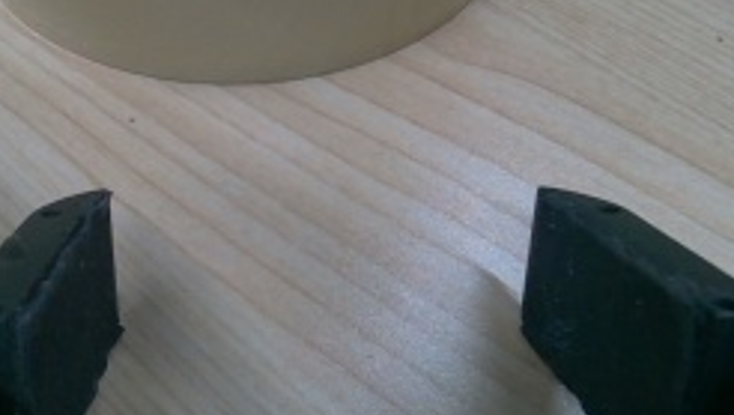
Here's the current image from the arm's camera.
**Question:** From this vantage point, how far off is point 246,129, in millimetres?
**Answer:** 122

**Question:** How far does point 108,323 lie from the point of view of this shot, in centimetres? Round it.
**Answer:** 8

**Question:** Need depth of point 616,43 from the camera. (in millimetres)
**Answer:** 144

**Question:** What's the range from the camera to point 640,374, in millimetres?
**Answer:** 77

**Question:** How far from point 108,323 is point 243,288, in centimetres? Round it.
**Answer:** 3

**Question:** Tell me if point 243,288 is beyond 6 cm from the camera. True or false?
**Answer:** true

